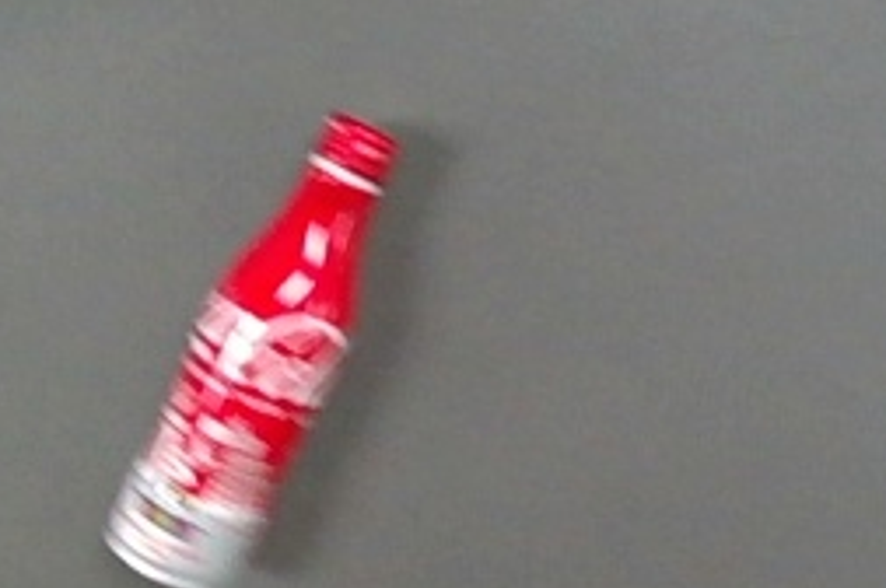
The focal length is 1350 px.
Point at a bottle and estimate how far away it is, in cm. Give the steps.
Pixel: (267, 344)
Edge pixels: (160, 583), (367, 123)
Size in pixels = sqrt((367 - 160)**2 + (583 - 123)**2) = 504 px
True size ~ 18.7 cm
Depth = focal length * true size / size in pixels = 1350 * 18.7 / 504 = 50.1 cm
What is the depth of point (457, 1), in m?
0.514
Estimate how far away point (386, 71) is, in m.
0.519
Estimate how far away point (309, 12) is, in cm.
51.5
